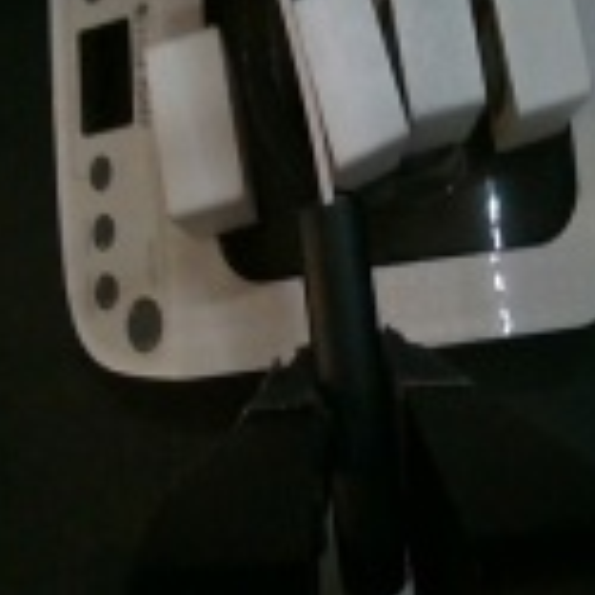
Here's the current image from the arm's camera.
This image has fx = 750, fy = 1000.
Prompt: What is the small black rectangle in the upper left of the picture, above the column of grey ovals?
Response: It appears to be a blank display screen on the white device.

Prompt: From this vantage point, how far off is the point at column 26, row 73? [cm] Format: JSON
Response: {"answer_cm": 31.0}

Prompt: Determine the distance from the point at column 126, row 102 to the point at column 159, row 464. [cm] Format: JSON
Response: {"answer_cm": 10.4}

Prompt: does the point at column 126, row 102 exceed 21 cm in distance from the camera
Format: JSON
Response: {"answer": true}

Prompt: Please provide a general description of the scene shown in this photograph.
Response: The dim, slightly blurred photograph shows a white appliance with rounded corners, a black recessed area and grey buttons, set against a very dark background. Several white blocks rest on or above the appliance. A dark, narrow bar extends upwards from the bottom of the picture, with dark pointed parts on either side.

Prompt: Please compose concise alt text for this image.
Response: White blocks and a dark bar over a white device with a control panel in dim light.

